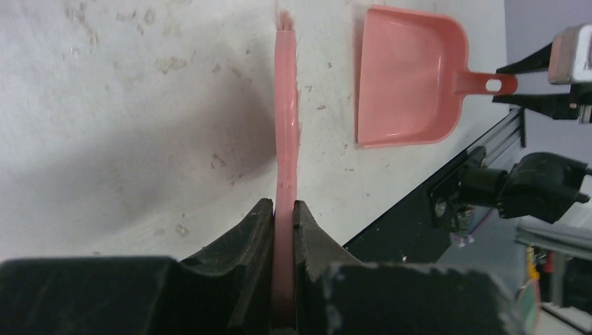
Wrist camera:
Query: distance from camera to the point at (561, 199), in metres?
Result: I'd estimate 0.368 metres.
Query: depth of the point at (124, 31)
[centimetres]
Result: Maybe 19.5 centimetres.
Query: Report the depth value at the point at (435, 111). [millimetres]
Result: 376 millimetres.
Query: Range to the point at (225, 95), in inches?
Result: Estimated at 9.5 inches.
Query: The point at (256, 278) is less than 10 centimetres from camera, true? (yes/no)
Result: Yes.
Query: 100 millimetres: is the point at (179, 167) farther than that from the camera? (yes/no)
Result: Yes.
